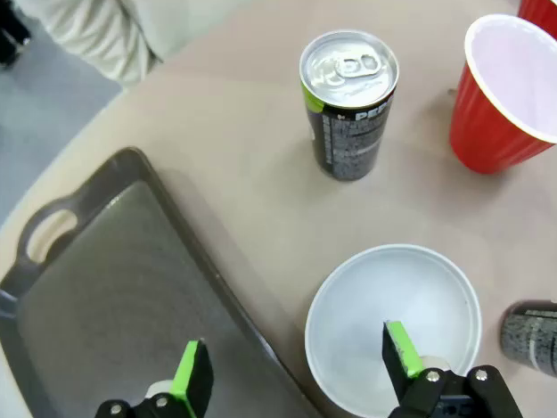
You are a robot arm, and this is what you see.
How far is point <469, 134> from me, looking through this camera?
~210 millimetres
Figure out whether point <539, 143> or point <198, 168> is nearer the camera.
Point <539, 143>
Tell me the distance from the camera to point <455, 141>.
~243 millimetres
Please compute the straight-line distance between point <198, 168> and point <455, 141>.
~220 millimetres
